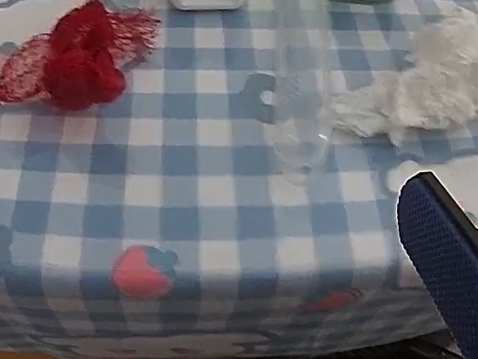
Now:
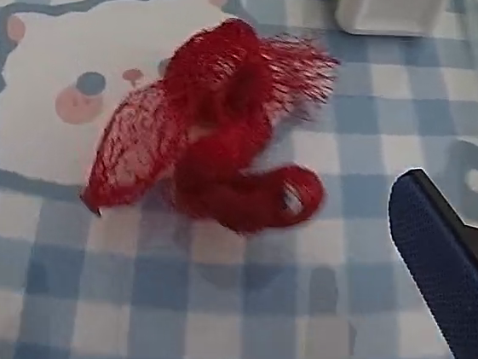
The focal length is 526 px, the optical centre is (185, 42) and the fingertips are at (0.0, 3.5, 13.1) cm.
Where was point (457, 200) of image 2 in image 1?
[251, 110]
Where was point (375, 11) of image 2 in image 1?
out of view
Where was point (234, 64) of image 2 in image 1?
[91, 26]
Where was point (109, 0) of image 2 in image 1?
[23, 0]
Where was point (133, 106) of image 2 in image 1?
[26, 53]
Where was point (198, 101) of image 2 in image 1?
[65, 48]
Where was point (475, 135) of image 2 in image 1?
[272, 69]
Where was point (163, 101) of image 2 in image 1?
[47, 50]
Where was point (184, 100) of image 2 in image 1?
[58, 49]
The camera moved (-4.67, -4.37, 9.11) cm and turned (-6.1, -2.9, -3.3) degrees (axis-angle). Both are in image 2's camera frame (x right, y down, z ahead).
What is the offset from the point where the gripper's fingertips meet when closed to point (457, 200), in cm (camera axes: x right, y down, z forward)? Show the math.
In image 1: (251, 110)
Lens distortion: too large to triangulate
Estimated depth ≈ 14.8 cm
Right of the camera ≈ 8.8 cm
Down from the camera ≈ 5.1 cm
Offset = (right, down, depth) − fingertips = (8.8, 5.1, 14.8) − (0.0, 3.5, 13.1) = (8.8, 1.6, 1.7) cm
Would closing now pinch that exact spot? no
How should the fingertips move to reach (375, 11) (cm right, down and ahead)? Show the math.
In image 1: out of view, so can't triangulate
Estimated depth ≈ 17.7 cm
Right of the camera ≈ 6.7 cm
Down from the camera ≈ -1.1 cm
Offset = (right, down, depth) − fingertips = (6.7, -1.1, 17.7) − (0.0, 3.5, 13.1) = (6.7, -4.6, 4.6) cm
Would closing now pinch that exact spot? no
